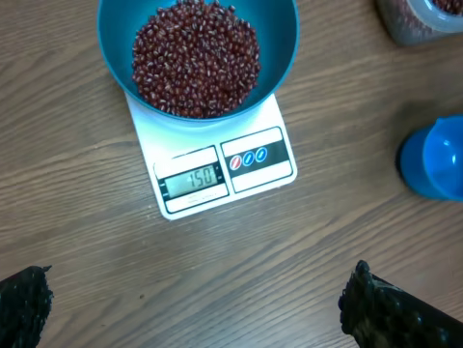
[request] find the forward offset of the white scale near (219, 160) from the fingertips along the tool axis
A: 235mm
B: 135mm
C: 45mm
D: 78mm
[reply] A
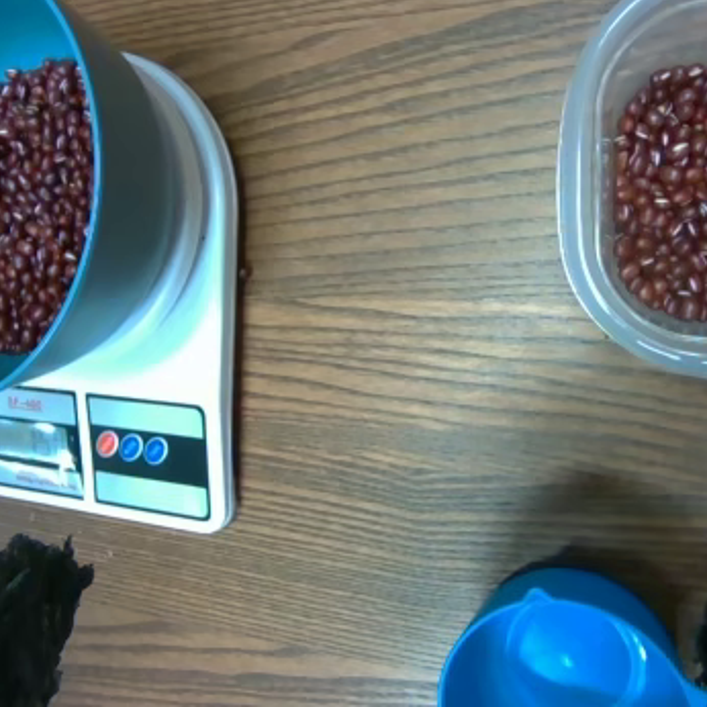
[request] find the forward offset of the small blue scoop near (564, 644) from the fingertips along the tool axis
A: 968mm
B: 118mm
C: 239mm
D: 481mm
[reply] B
